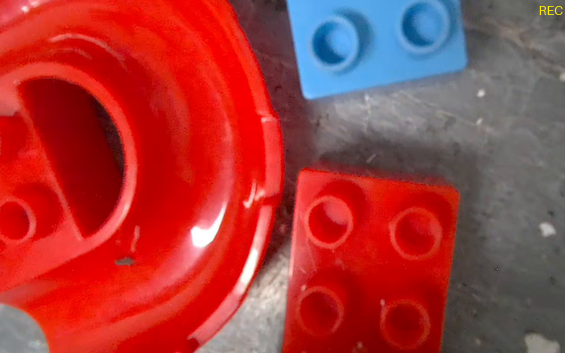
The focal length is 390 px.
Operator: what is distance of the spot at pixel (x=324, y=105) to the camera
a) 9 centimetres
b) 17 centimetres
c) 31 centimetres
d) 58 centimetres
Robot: a) 9 centimetres
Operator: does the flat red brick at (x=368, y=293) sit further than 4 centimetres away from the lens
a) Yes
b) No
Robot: a) Yes
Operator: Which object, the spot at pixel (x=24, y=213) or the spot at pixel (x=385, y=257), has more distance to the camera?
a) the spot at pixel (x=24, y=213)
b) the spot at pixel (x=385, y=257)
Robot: a) the spot at pixel (x=24, y=213)
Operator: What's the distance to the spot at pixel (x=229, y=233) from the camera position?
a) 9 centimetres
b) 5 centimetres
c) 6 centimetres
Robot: a) 9 centimetres
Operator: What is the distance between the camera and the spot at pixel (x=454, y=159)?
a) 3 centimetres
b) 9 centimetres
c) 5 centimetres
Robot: b) 9 centimetres
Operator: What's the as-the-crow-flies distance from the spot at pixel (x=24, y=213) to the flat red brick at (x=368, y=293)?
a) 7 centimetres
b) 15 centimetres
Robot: a) 7 centimetres
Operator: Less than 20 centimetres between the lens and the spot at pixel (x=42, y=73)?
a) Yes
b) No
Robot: a) Yes
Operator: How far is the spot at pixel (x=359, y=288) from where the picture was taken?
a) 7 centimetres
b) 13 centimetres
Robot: a) 7 centimetres
